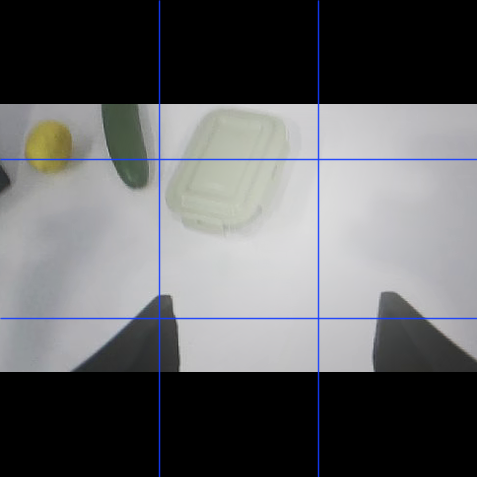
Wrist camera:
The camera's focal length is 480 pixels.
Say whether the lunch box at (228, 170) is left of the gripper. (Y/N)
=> Y.
